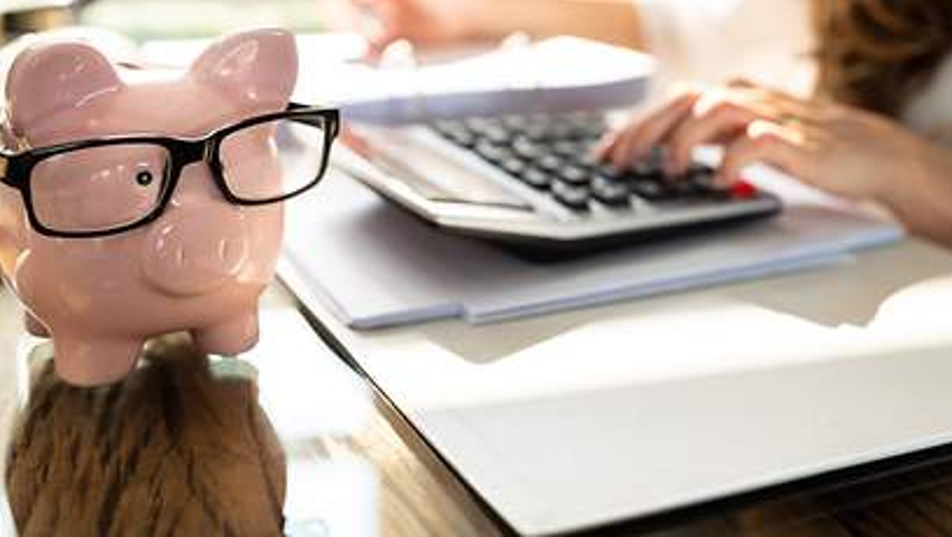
Q1. Looking at this photo, what's the depth of the pink piggy bank located at (145, 194)? (in millimetres)
A1. 595mm.

Q2. Is the pen located at (365, 8) more distant from the camera than 650mm? Answer yes or no.
A2. Yes.

Q3. What's the distance from my viewpoint to the black eyeglasses located at (157, 166)? (in millimetres)
A3. 596mm.

Q4. What's the distance to the surface at (246, 75) from the camera position? (in millimetres)
A4. 613mm.

Q5. Report the depth value at the surface at (383, 120). (in millimetres)
A5. 892mm.

